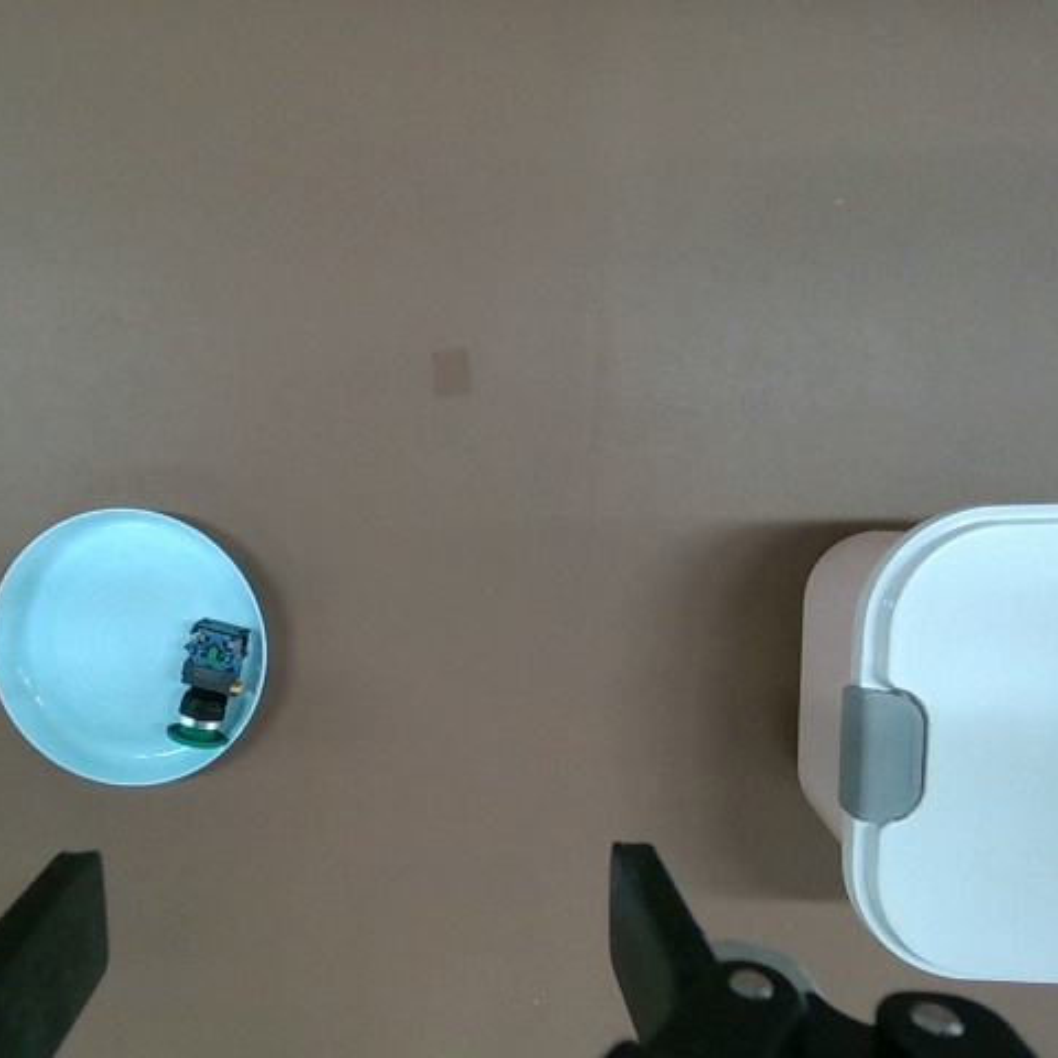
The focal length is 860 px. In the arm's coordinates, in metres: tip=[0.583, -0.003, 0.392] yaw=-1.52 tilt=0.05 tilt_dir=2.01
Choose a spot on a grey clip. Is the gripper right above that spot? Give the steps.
Grey clip: at (884, 754)
Going straight down, the gripper lands at: (428, 569)
Gap right in the image ≈ 0.223 m
Gap up in the image ≈ -0.070 m
Image right, in the arm's axes = (cos(yaw), sin(yaw)) = (cos(-1.52), sin(-1.52)) = (0.051, -0.999)
Image up, in the arm's axes = (-sin(yaw), cos(yaw)) = (0.999, 0.051)
Move = gap right · image right + gap up · image up = 0.223 · (0.051, -0.999) + (-0.070) · (0.999, 0.051) = (-0.059, -0.226) m
Goal = tip + move = (0.583, -0.003) + (-0.059, -0.226) = (0.524, -0.229) m
Length of the move = √((-0.059)² + (-0.226)²) = 0.234 m
Lined up (within 0.02 m)? 0.234 ≥ 0.02, so no
